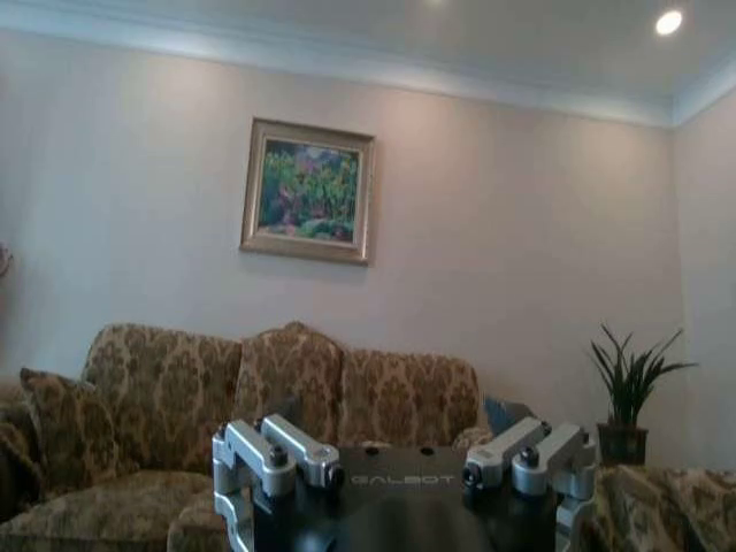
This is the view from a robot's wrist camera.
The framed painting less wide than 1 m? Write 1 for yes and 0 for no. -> 1
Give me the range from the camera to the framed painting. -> 2.38 m
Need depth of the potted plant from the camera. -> 2.13 m
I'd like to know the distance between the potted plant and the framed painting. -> 2.12 m
